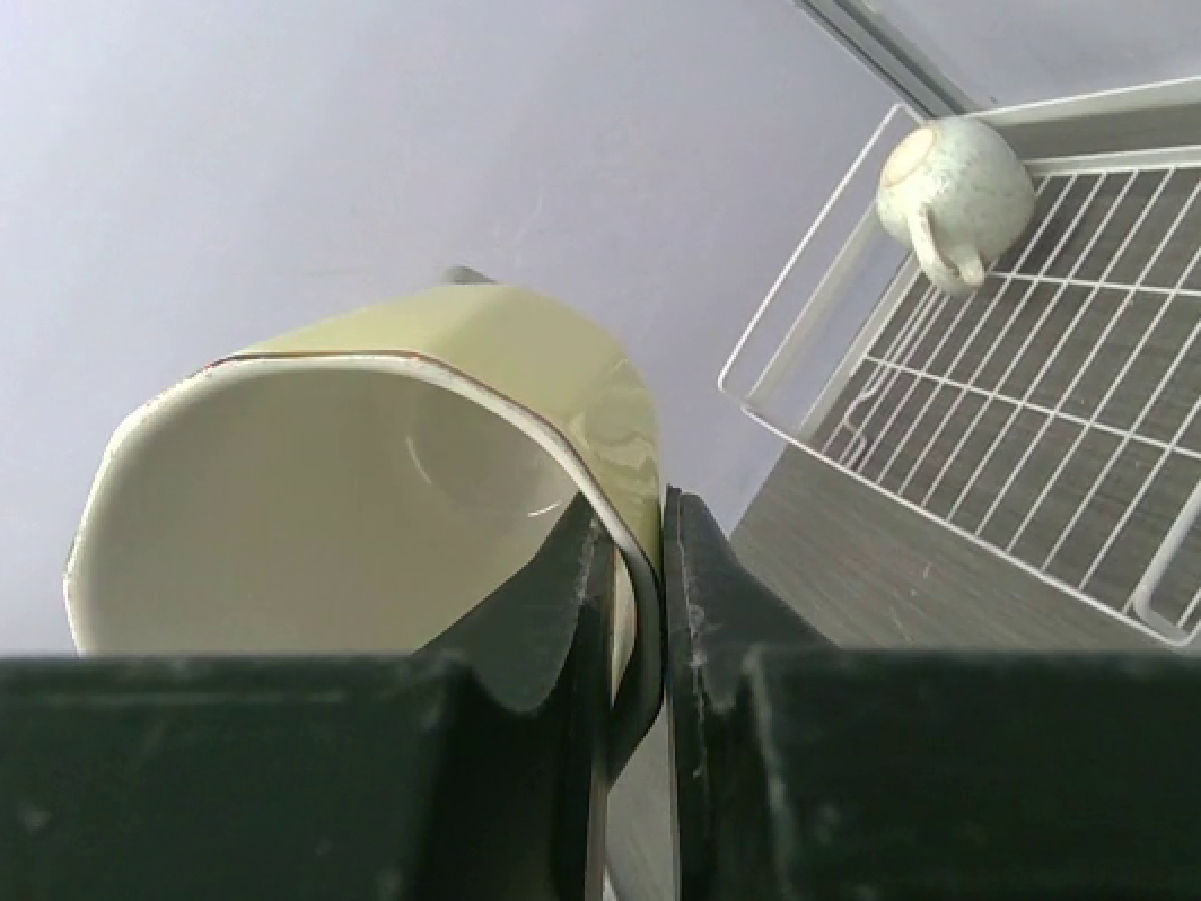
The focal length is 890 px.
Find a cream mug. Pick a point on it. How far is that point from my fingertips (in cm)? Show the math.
Where the fingertips would meet: at (638, 511), depth ≈ 14.9 cm
Cream mug: at (958, 193), depth ≈ 57.8 cm
Ahead = object depth - fingertip depth = 57.8 - 14.9 = 42.9 cm
Right of the fingertips ≈ 20.3 cm
Down from the fingertips ≈ -15.7 cm
Total distance = sqrt(ahead^2 + right^2 + down^2) = sqrt(42.9^2 + 20.3^2 + (-15.7)^2) = 50.0 cm
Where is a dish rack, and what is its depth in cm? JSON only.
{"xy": [1143, 418], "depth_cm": 50.2}
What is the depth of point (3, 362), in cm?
67.0
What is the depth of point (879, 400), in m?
0.708
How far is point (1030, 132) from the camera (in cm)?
70.2
